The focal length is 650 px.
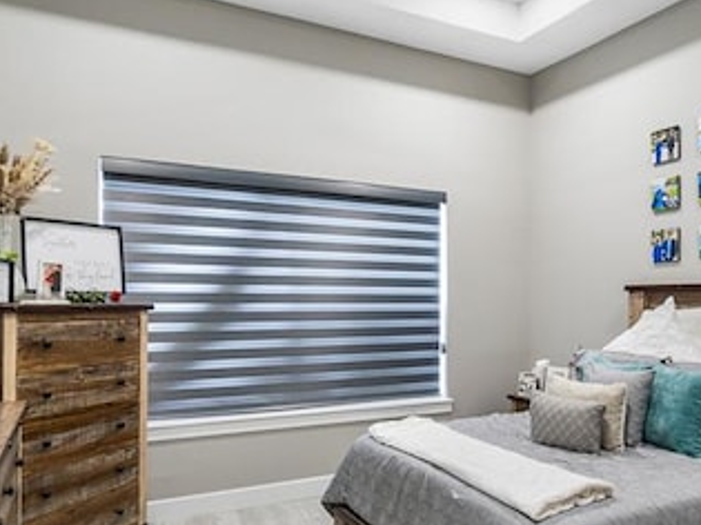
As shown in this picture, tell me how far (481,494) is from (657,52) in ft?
10.5

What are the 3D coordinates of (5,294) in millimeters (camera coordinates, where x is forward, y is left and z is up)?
(3231, 1507, -154)

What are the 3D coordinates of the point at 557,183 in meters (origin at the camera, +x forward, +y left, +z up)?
(4.88, -1.62, 0.61)

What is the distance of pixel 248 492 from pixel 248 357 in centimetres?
86

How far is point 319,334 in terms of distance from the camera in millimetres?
4548

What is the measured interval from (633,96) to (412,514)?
10.4 feet

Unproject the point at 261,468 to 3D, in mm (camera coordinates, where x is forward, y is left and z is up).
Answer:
(4310, 543, -1334)

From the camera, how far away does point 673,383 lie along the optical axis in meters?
2.72

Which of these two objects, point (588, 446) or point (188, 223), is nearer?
point (588, 446)

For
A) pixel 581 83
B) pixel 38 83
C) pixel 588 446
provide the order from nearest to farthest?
pixel 588 446 → pixel 38 83 → pixel 581 83

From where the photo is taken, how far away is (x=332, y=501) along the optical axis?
3.07 meters

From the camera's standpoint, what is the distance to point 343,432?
4527 mm

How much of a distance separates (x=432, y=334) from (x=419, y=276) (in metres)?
0.45

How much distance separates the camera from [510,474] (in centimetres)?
222

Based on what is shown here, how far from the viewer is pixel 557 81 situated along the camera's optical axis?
4946 millimetres

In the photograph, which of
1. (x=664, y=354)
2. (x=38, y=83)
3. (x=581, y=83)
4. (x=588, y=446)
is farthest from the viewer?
(x=581, y=83)

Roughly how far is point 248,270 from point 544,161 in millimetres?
2439

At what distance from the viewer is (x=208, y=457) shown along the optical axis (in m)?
4.18

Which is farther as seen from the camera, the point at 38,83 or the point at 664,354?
the point at 38,83

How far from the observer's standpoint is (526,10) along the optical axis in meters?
4.55

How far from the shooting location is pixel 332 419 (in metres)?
4.50

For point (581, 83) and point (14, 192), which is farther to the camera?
point (581, 83)

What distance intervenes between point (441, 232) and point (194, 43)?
81.6 inches
